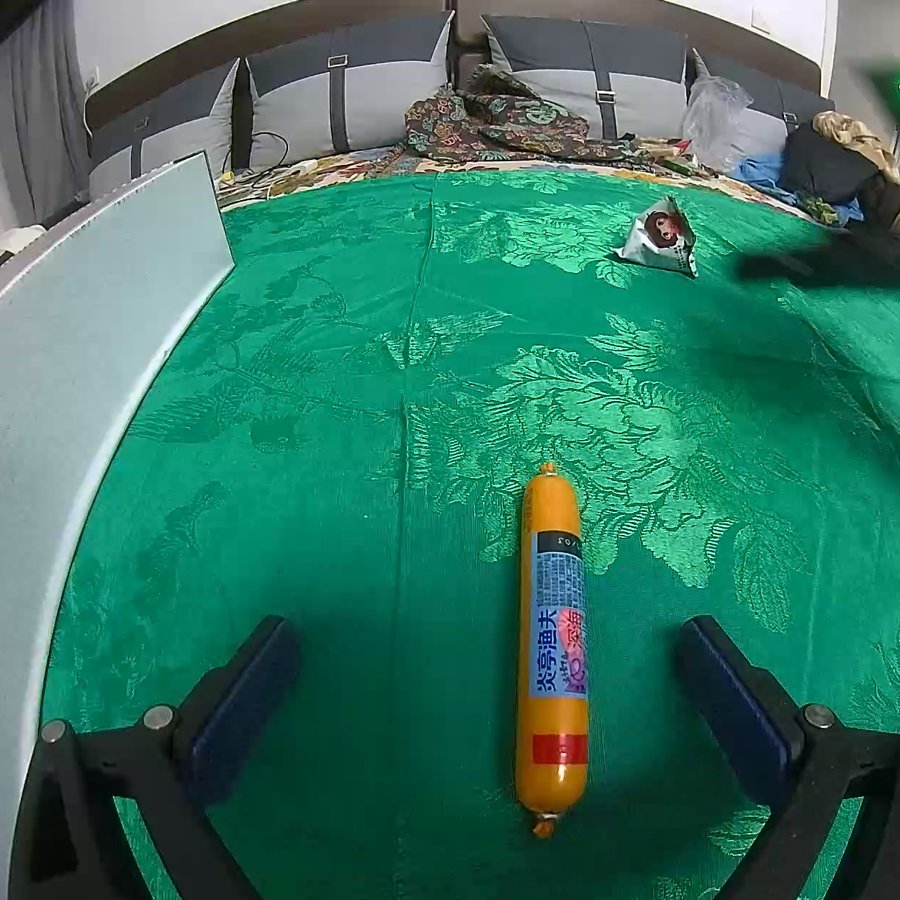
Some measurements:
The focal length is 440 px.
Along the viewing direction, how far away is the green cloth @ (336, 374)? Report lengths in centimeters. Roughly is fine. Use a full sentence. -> The green cloth @ (336, 374) sits 18 cm from the camera.
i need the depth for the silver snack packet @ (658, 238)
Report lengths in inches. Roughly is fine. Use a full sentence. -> Seen from the camera, the silver snack packet @ (658, 238) lies at a depth of 9 in.
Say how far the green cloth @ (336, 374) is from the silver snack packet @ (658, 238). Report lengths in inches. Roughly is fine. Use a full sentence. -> The real-world distance between the green cloth @ (336, 374) and the silver snack packet @ (658, 238) is approximately 8 in.
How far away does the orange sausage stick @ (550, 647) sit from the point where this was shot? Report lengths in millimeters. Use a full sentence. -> The distance from the camera to the orange sausage stick @ (550, 647) is 95 mm.
